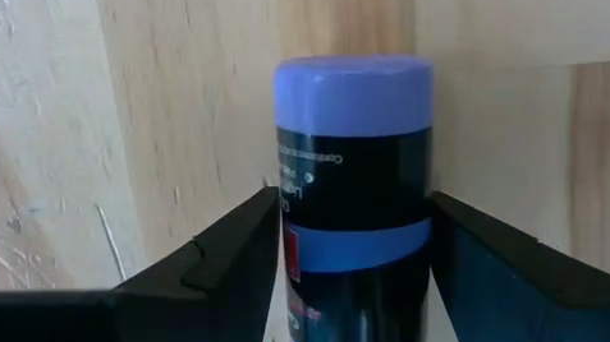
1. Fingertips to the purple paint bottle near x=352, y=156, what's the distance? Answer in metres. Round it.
roughly 0.03 m
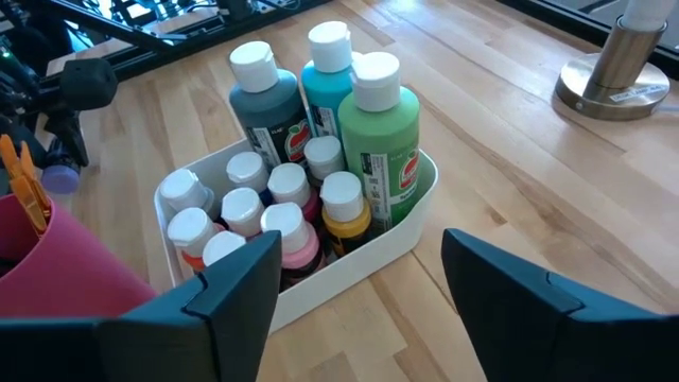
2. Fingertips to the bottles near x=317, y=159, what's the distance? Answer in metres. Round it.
roughly 0.14 m
